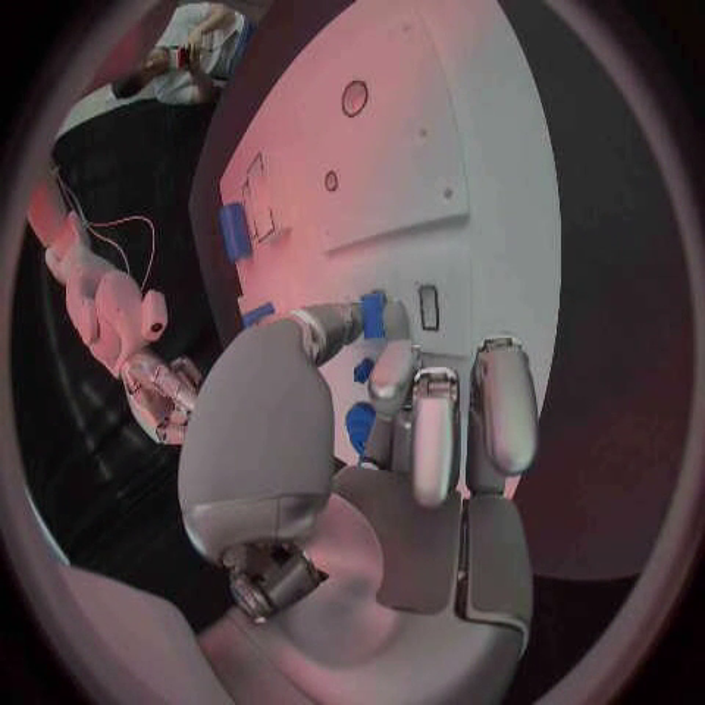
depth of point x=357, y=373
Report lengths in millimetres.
172 millimetres
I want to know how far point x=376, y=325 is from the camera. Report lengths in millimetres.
135 millimetres
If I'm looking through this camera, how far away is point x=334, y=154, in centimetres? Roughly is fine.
12 centimetres
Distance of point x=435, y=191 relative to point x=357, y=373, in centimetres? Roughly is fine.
12 centimetres
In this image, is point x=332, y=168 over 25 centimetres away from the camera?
nope
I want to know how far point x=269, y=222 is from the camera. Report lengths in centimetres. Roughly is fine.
17 centimetres
